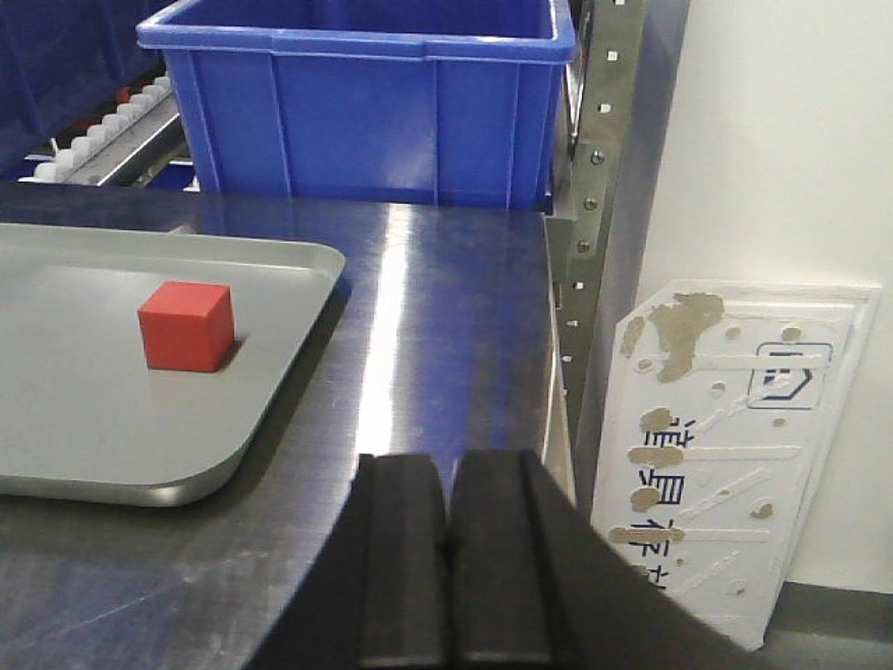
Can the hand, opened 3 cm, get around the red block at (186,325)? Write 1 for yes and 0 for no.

0

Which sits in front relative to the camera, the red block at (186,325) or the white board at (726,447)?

red block

